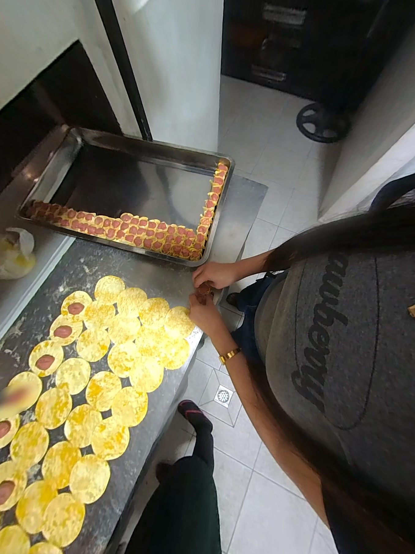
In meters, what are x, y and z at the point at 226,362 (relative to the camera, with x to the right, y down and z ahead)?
(0.038, 0.175, 0.367)

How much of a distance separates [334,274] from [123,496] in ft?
1.996

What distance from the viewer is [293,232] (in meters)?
1.440

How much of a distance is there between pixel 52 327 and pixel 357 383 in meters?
0.637

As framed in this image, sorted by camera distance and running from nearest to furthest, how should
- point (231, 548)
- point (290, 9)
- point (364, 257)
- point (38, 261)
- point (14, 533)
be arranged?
1. point (364, 257)
2. point (14, 533)
3. point (38, 261)
4. point (231, 548)
5. point (290, 9)

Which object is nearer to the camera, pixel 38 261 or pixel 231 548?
pixel 38 261

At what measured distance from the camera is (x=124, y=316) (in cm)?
49.0

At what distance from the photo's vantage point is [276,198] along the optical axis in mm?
1503

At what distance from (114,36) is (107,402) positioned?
2.842ft

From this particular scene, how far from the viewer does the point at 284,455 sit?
0.811 ft

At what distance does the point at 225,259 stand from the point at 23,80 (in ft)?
1.880

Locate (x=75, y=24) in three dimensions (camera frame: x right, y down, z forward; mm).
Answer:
(-290, -557, 394)

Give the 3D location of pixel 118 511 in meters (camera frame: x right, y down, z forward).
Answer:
(-0.188, 0.496, 0.379)

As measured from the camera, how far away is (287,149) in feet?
5.292

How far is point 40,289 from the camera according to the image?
0.511 meters

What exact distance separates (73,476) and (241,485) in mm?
1069

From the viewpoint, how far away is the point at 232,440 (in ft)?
3.507

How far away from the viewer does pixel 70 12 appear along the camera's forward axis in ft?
1.250

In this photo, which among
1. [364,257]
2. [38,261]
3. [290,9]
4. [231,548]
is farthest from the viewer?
[290,9]

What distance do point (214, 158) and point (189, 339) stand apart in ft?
1.861

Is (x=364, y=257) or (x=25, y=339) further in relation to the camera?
(x=25, y=339)

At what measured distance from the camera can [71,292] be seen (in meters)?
0.508

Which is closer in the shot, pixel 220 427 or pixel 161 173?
pixel 161 173
